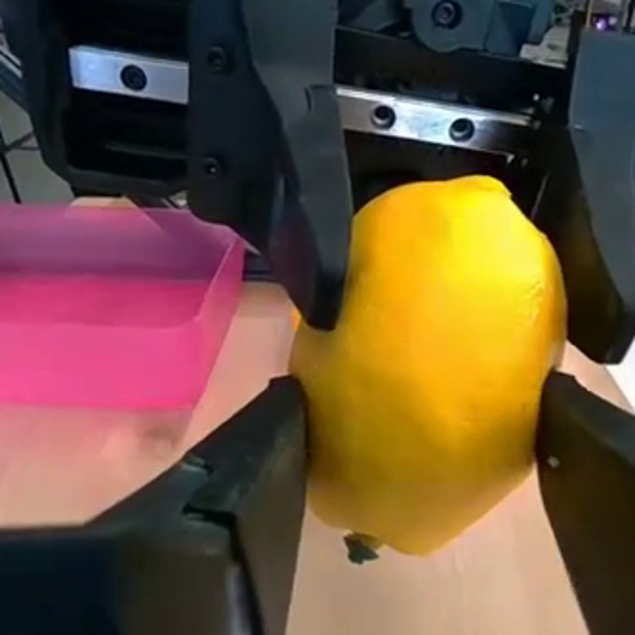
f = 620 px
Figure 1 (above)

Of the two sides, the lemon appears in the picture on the right.
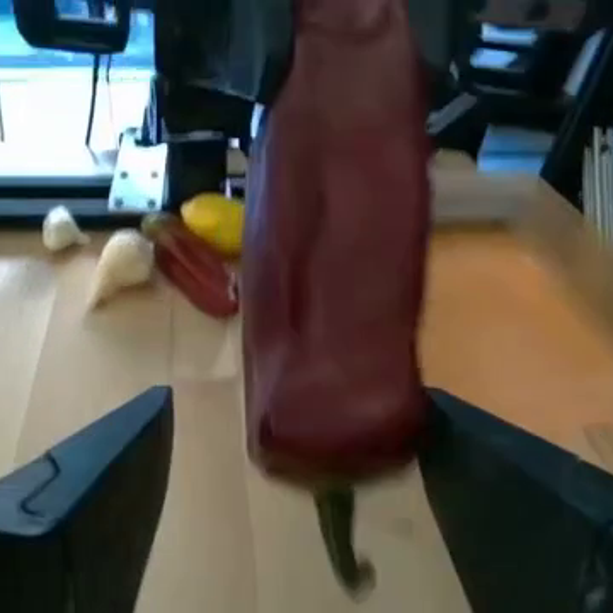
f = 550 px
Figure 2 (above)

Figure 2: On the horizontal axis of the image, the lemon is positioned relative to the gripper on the left.
